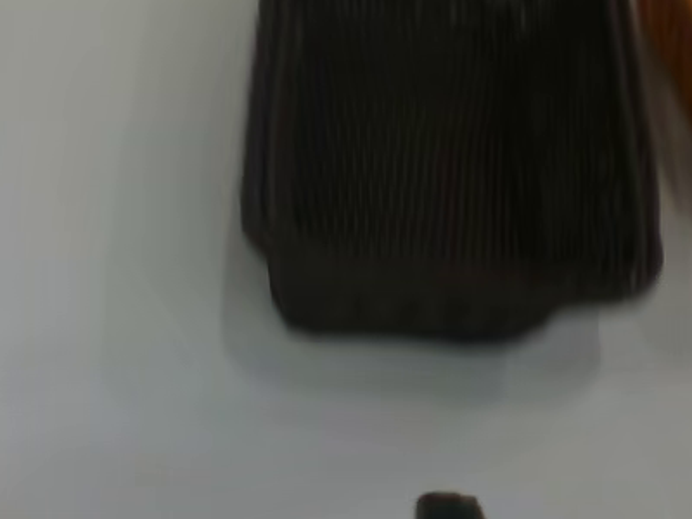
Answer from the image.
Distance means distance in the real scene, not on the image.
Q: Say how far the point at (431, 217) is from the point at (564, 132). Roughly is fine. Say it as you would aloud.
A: eighty-six millimetres
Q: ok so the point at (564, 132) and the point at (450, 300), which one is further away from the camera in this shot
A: the point at (564, 132)
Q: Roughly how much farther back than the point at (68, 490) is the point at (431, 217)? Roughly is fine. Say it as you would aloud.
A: ninety-seven millimetres
